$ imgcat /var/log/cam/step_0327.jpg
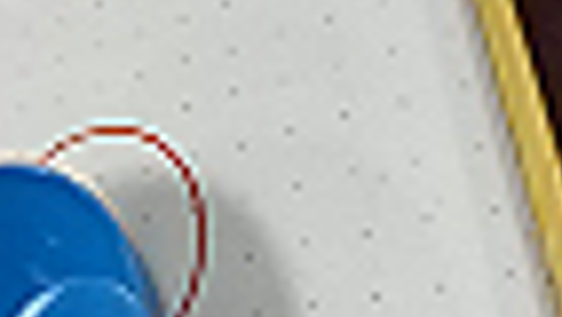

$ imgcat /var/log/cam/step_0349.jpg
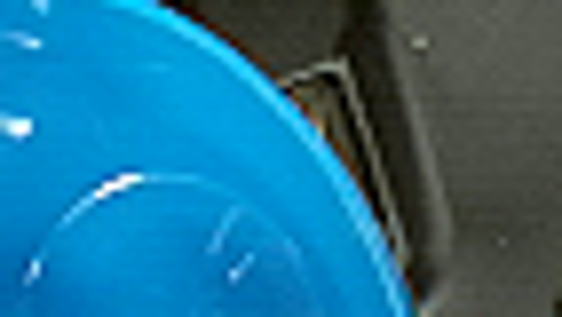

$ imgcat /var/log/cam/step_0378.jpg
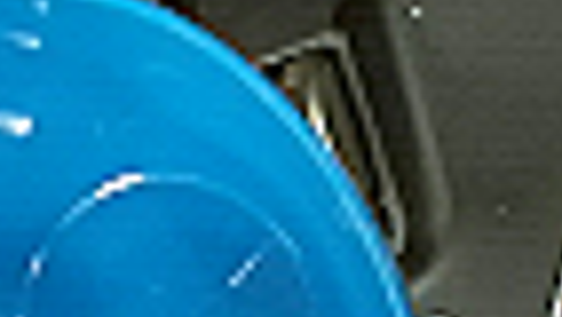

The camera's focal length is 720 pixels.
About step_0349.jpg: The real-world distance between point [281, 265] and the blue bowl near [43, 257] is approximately 7.1 cm.
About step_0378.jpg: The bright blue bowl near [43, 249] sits 20.3 cm from the camera.
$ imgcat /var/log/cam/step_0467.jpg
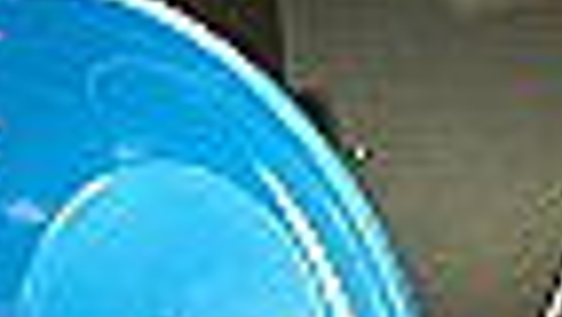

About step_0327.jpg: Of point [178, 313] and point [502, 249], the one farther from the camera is point [178, 313].
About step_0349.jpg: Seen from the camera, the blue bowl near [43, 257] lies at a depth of 20.0 cm.
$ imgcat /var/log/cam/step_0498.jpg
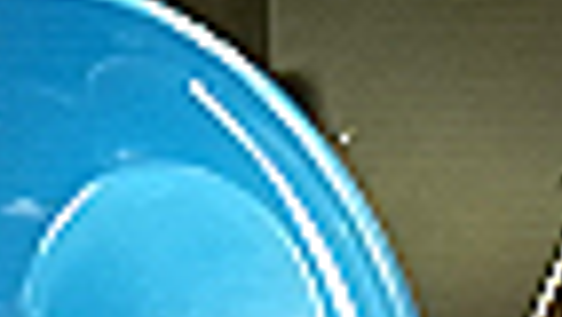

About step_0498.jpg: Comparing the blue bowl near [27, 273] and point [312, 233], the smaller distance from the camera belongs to point [312, 233].
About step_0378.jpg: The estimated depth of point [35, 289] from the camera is 20.4 cm.
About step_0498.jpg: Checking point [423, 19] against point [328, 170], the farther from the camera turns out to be point [423, 19].
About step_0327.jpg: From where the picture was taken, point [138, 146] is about 33.5 cm away.
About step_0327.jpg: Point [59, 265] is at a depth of 32.5 cm.
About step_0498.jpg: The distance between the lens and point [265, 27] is 54.2 cm.
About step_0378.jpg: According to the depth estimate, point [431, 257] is 52.3 cm from the camera.
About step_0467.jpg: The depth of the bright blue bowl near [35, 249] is 20.5 cm.
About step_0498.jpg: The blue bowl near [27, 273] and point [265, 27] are 37.0 cm apart.
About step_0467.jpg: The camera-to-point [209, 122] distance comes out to 17.1 cm.
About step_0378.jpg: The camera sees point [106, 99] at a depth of 16.9 cm.
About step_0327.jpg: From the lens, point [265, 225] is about 29.8 cm away.
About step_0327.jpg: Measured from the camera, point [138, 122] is 33.9 cm away.
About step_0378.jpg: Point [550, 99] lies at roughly 46.8 cm from the camera.
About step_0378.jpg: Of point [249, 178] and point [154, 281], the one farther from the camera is point [154, 281].
